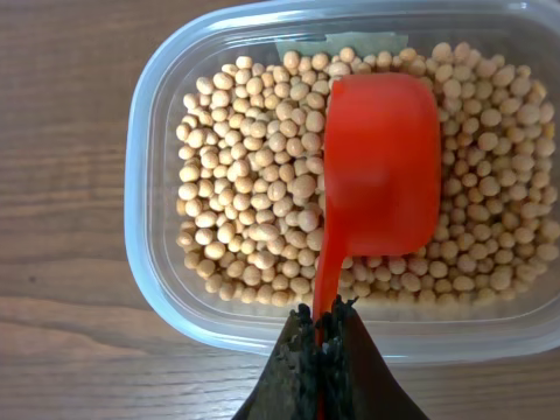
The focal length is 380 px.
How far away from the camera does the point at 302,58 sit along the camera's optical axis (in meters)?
0.142

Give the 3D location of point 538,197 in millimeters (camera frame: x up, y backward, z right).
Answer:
(4, -124, 90)

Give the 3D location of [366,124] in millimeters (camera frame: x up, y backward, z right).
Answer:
(24, -106, 25)

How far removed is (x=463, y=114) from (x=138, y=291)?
0.583 feet

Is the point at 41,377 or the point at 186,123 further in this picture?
the point at 41,377

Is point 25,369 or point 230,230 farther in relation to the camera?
point 25,369

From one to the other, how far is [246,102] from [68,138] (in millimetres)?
131

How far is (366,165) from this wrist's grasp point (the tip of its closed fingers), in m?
0.051

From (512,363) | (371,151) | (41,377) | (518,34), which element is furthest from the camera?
(41,377)

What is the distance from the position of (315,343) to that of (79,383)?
18.2 cm

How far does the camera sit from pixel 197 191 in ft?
0.475

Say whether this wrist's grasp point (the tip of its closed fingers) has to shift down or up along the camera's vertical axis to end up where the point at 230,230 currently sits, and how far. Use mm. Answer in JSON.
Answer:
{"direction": "up", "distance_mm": 27}

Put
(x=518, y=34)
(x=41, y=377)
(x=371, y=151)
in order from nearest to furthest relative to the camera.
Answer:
(x=371, y=151)
(x=518, y=34)
(x=41, y=377)

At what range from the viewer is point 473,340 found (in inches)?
4.38

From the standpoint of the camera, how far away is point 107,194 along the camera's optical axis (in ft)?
0.707

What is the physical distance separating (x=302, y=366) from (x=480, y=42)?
0.128m

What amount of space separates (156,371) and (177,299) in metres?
0.096

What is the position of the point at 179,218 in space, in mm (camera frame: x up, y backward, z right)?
(-3, -143, -37)

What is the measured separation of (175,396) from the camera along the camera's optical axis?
199 mm

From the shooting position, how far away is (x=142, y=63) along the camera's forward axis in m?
0.219

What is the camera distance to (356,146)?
105mm

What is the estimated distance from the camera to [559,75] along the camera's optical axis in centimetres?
12.3

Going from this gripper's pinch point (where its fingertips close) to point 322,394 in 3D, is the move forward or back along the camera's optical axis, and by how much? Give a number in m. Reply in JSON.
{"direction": "back", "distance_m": 0.030}

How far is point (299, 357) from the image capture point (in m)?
0.075

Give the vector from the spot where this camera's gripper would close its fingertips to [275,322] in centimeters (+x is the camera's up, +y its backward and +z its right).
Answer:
(-0.4, -3.5, -0.9)
